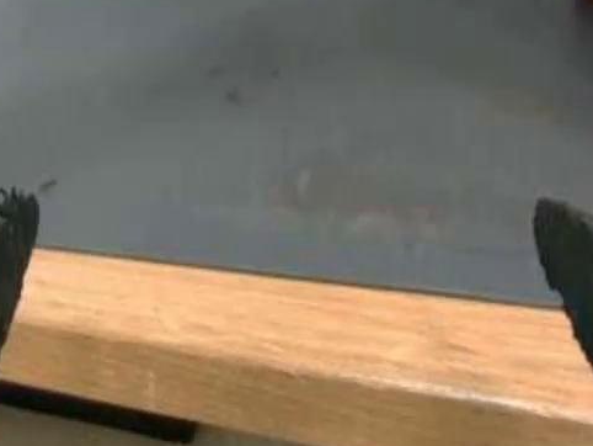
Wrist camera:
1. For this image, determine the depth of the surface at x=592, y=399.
172 millimetres
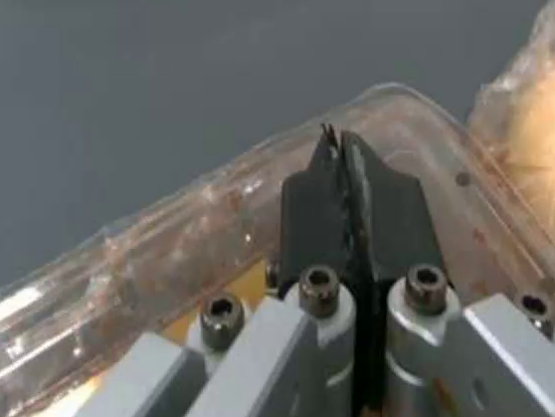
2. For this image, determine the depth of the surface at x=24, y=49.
230 millimetres
